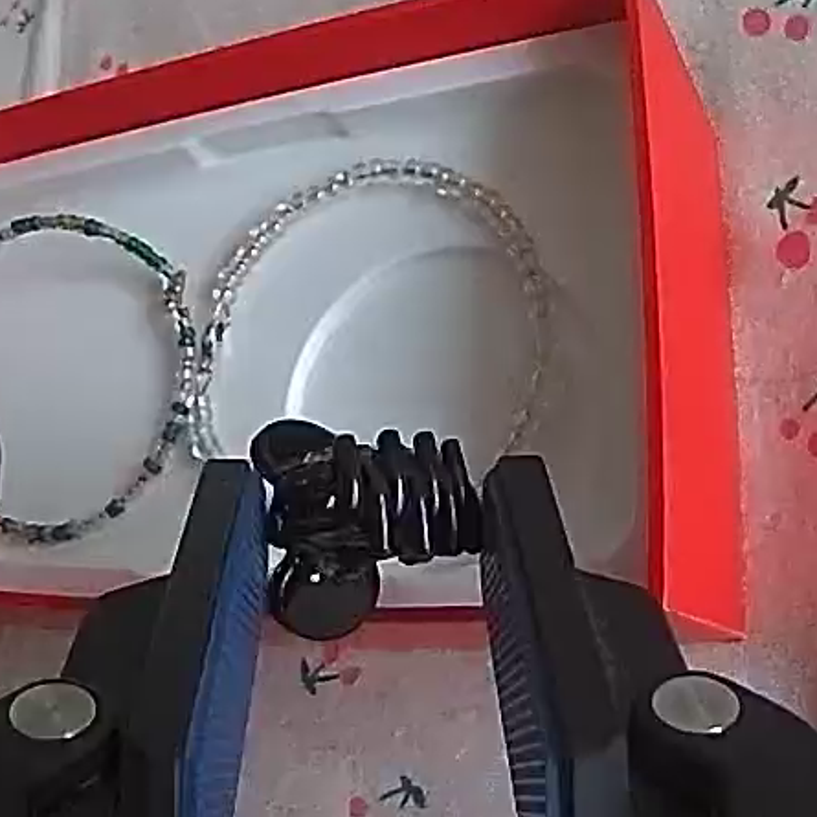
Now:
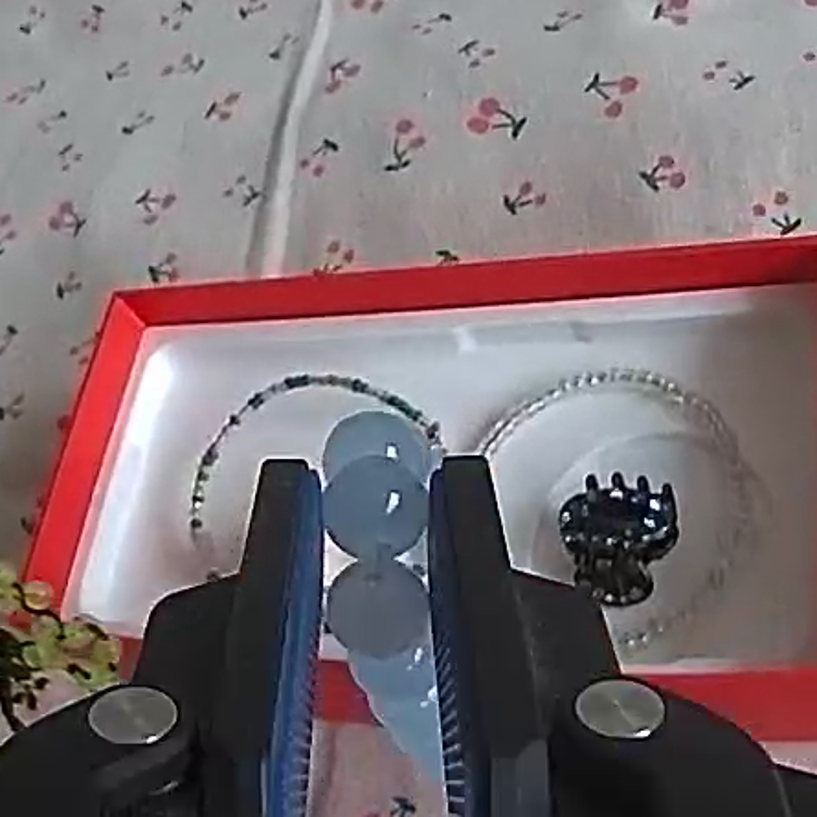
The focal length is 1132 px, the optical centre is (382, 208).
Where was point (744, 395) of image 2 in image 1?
[544, 182]
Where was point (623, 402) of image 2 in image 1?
[391, 208]
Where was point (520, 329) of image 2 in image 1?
[267, 129]
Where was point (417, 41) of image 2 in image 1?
out of view
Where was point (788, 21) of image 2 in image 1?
out of view
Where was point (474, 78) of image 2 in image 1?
out of view
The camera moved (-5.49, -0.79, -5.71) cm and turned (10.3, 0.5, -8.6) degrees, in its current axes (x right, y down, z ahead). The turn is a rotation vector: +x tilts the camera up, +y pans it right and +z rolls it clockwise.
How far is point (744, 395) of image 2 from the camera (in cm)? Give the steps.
Same point in image 1: (544, 182)
Lens distortion: too large to triangulate
Estimated depth ≈ 22.5 cm
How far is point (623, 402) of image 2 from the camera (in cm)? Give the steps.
Same point in image 1: (391, 208)
Lens distortion: small
With the camera's turn undone = (391, 208) rotated by (-10.3, -0.5, 8.6) degrees = (366, 414)
Disparity in x = 366 - 623 = -257 px
Pixels from centre = 366 - 382 = -16 px
Depth = (focal length × move right - pixels from centre × move ahead) / disparity = (1132 × (-5.49) - (-16) × (-5.71)) / (-257) = (-6214.68 - 91.36) / (-257) = -6306.04 / (-257) = 24.5 cm
